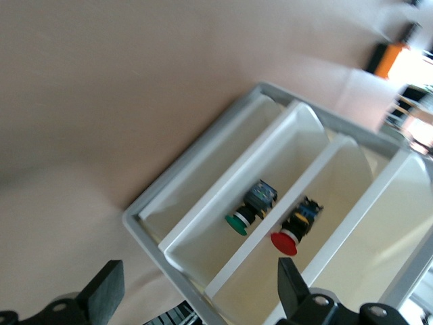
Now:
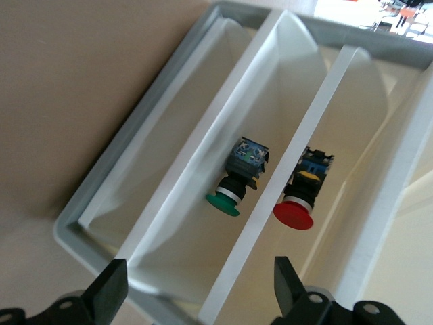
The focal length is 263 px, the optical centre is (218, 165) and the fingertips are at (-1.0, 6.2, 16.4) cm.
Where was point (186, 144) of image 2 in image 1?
[220, 179]
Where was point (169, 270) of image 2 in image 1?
[190, 261]
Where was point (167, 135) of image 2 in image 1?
[208, 169]
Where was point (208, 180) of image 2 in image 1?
[229, 205]
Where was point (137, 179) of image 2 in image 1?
[181, 195]
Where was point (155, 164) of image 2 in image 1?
[195, 187]
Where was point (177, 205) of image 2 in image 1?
[205, 218]
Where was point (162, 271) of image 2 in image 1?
[186, 260]
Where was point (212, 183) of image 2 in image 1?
[232, 208]
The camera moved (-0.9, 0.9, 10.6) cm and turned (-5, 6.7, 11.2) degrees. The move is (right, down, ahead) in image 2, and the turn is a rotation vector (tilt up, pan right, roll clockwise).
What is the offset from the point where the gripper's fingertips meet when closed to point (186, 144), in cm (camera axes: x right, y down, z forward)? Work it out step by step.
Match in image 1: (220, 179)
Lens distortion: small
Without the rotation = (220, 179) rotated by (5, -6.7, -11.2) degrees = (190, 159)
Parallax in y = 159 - 144 = 15 px
Pixels from centre = 159 - 165 = -6 px
Depth = (focal length * move down - pixels from centre * move ahead) / parallax = (263 * 0.9 - (-6) * 10.6) / 15 = (236.7 - (-63.6)) / 15 = 300.3 / 15 = 20.0 cm
Right of the camera = (x - centre x) * depth / focal length = (186 - 218) * 20.0 / 263 = -2.4 cm
Down from the camera = (y - centre y) * depth / focal length = (144 - 165) * 20.0 / 263 = -1.6 cm
Offset = (right, down, depth) - fingertips = (-2.4, -1.6, 20.0) - (-1.0, 6.2, 16.4) = (-1.4, -7.8, 3.6) cm
Is that point where the fingertips would close? no
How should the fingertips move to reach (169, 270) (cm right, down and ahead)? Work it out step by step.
Match in image 1: (190, 261)
Lens distortion: small
Without the rotation = (190, 261) rotated by (5, -6.7, -11.2) degrees = (177, 244)
Parallax in y = 244 - 270 = -26 px
Pixels from centre = 244 - 165 = 79 px
Depth = (focal length * move down - pixels from centre * move ahead) / parallax = (263 * 0.9 - 79 * 10.6) / (-26) = (236.7 - 837.4) / (-26) = -600.7 / (-26) = 23.1 cm
Right of the camera = (x - centre x) * depth / focal length = (169 - 218) * 23.1 / 263 = -4.3 cm
Down from the camera = (y - centre y) * depth / focal length = (270 - 165) * 23.1 / 263 = 9.2 cm
Offset = (right, down, depth) - fingertips = (-4.3, 9.2, 23.1) - (-1.0, 6.2, 16.4) = (-3.3, 3.0, 6.7) cm
Is that point where the fingertips would close? no
